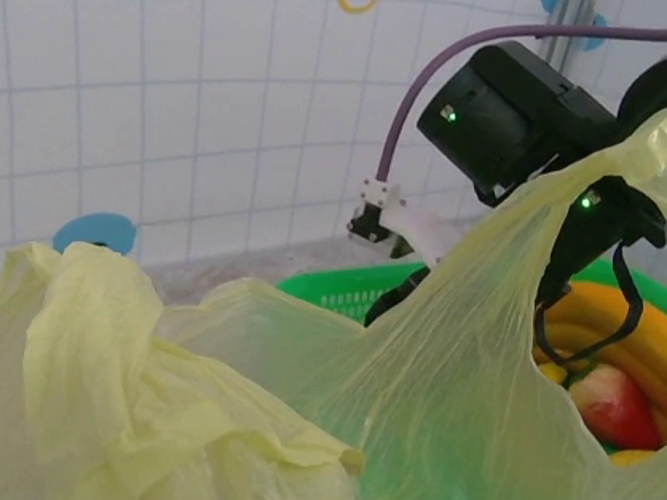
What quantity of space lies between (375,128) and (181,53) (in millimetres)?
281

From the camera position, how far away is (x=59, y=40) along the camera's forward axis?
21.53 inches

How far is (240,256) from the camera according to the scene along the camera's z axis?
2.423 ft

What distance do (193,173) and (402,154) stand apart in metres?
0.300

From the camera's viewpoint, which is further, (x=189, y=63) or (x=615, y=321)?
(x=189, y=63)

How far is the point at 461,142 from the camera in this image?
36.3 cm

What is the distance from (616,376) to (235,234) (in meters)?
0.434

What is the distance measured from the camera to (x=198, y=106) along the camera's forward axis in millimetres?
654

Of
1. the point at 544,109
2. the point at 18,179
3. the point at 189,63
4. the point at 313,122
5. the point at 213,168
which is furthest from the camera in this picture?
the point at 313,122

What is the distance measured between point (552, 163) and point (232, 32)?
0.402 m

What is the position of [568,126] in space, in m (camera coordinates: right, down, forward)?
(0.121, -0.063, 0.340)

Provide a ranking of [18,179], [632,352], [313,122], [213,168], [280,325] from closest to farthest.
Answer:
[280,325] < [632,352] < [18,179] < [213,168] < [313,122]

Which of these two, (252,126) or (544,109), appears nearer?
(544,109)

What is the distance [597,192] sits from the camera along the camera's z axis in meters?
0.330

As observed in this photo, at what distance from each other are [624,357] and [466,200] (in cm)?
47.5

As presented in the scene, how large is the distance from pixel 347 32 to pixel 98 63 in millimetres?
285

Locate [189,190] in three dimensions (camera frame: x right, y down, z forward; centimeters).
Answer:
(-16.2, -6.6, 69.2)

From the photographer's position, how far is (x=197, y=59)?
0.631 meters

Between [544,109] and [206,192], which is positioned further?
[206,192]

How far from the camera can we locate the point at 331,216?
0.829 meters

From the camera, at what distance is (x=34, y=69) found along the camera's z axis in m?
0.544

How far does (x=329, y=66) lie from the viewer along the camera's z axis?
0.728 metres

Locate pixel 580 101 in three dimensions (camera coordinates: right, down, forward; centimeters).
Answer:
(13.4, -8.1, 35.9)
